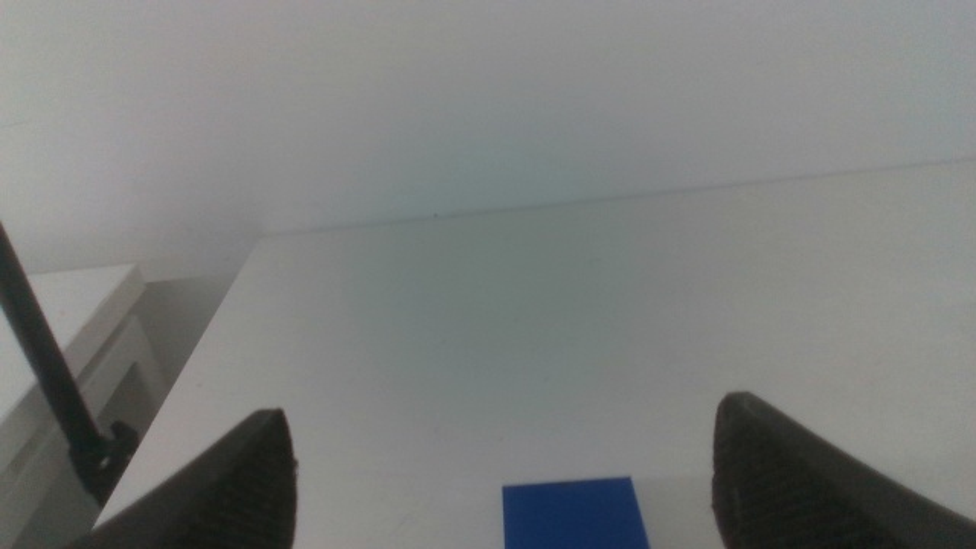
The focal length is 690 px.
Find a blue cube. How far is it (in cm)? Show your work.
Location: (575, 513)
Edge pixels: (504, 513), (639, 513)
Size in pixels = 639 - 504 = 135 px
Real size ≈ 5.0 cm
Depth = focal length × real size / size in pixels = 690 × 5.0 / 135 = 25.6 cm
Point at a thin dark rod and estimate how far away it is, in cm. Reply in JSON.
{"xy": [46, 366], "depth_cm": 45.0}
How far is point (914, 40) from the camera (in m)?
0.556
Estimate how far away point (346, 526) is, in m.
0.333
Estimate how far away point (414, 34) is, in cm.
55.1
